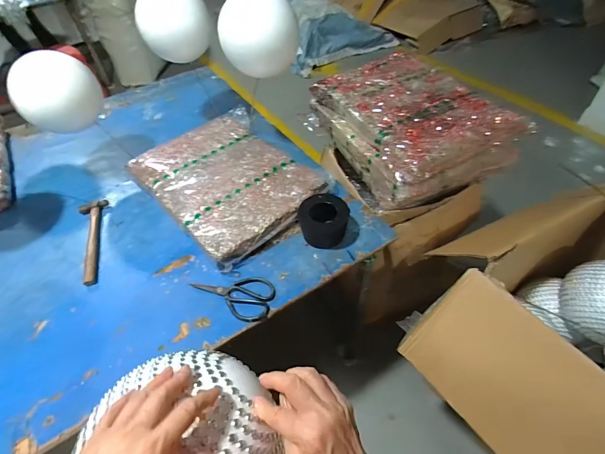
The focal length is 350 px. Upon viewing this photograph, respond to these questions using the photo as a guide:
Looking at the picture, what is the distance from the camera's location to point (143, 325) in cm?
72.2

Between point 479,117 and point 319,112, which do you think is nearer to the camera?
point 479,117

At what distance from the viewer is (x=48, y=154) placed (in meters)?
1.200

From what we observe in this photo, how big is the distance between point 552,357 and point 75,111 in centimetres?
123.9

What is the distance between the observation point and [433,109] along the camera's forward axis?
38.46 inches

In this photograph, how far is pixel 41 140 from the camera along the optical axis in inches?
51.81

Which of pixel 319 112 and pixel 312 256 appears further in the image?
pixel 319 112

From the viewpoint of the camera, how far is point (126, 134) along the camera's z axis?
123.9 cm

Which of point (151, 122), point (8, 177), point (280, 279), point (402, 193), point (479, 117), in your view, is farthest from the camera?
point (151, 122)

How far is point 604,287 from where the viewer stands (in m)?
0.834

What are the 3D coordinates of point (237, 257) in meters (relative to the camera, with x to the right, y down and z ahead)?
(-0.148, 0.068, 0.795)

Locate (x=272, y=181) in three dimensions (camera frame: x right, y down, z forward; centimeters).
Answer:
(-7.8, -12.2, 92.4)

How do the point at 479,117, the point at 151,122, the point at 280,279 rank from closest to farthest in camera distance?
1. the point at 280,279
2. the point at 479,117
3. the point at 151,122

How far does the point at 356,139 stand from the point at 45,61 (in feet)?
2.667

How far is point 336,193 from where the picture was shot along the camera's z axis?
3.131 feet

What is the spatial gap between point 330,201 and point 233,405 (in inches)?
22.01

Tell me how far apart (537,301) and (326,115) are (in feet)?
2.777

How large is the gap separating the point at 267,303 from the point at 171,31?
30.07 inches

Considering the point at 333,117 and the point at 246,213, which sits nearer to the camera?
the point at 246,213

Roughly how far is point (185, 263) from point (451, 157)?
0.700 meters

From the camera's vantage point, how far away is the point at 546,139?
7.673 ft

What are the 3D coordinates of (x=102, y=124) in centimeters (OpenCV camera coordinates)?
(-73.3, -37.6, 128.0)

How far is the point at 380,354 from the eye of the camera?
1417 mm
